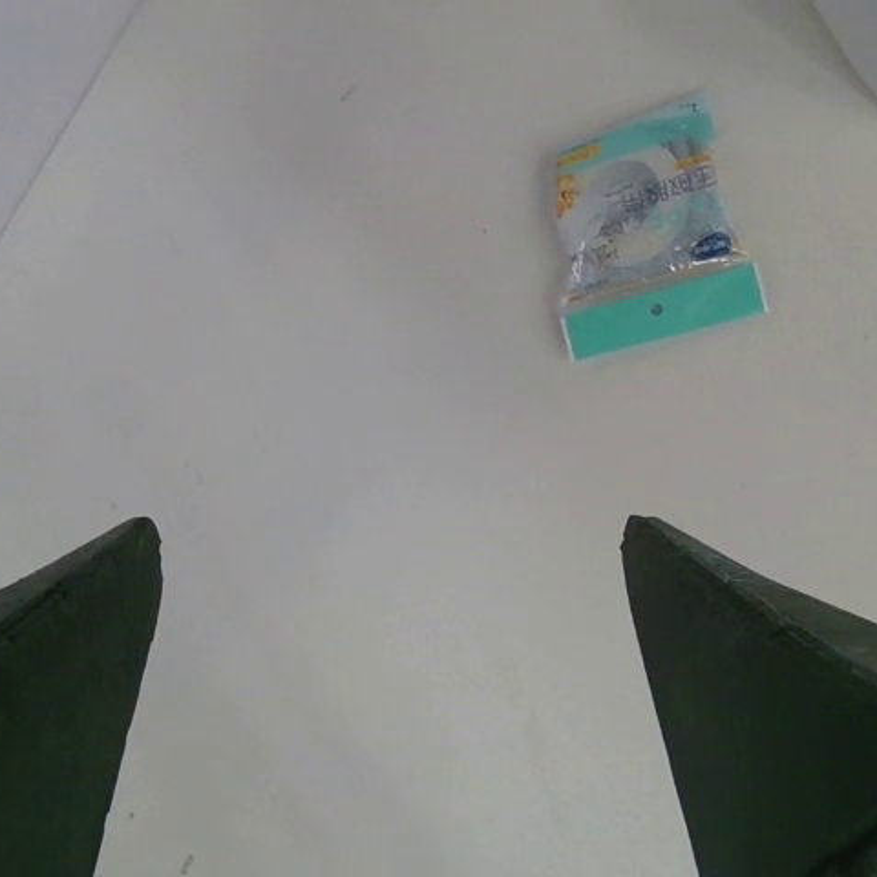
Measured across, the teal tape packet comes to 63 millimeters.
The vector from the table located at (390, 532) to the teal tape packet located at (651, 229) has a length of 180 millimeters.
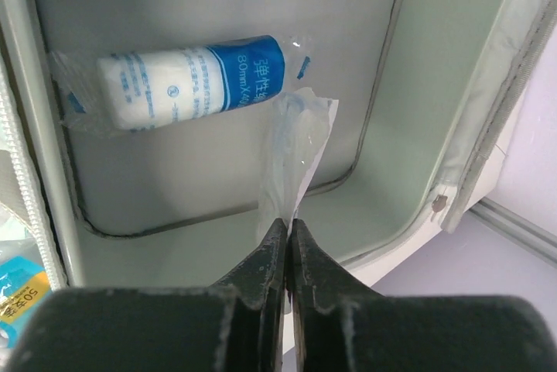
Measured across, the blue-and-white bandage roll comes to 30 millimeters.
